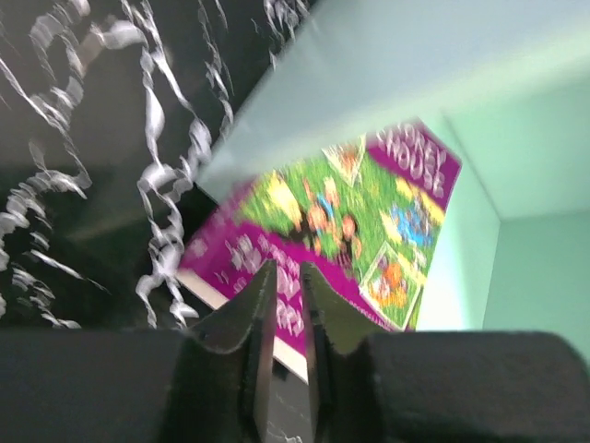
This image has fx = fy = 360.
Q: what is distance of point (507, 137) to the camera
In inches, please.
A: around 13.9 in
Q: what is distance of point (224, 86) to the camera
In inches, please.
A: around 8.4 in
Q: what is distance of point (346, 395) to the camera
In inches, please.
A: around 2.1 in
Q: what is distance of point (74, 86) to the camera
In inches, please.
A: around 6.2 in
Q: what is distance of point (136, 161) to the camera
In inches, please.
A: around 6.8 in
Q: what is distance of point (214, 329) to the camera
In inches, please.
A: around 3.1 in
